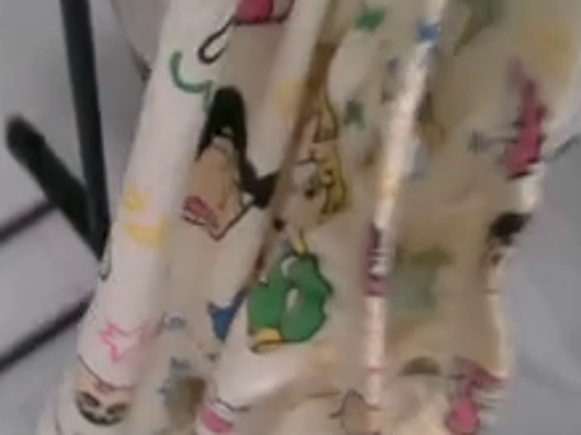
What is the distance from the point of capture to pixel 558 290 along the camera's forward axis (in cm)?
113.4

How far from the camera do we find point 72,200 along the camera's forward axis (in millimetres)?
1070

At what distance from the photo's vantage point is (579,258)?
3.839 feet

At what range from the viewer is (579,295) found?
3.730 ft

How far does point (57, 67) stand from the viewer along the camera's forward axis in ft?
3.954

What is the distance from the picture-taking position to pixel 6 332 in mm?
976

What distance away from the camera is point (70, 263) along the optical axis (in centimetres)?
104.2
